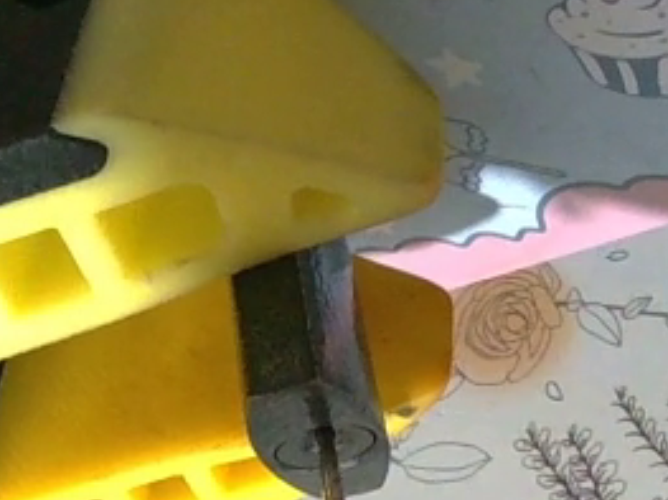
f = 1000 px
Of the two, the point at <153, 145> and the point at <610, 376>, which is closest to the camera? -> the point at <153, 145>
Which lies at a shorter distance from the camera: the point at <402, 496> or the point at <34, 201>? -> the point at <34, 201>
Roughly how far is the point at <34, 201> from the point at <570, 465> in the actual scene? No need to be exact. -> 5 inches
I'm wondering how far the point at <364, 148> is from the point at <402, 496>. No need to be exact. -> 5 inches
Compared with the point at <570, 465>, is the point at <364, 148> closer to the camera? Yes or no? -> yes
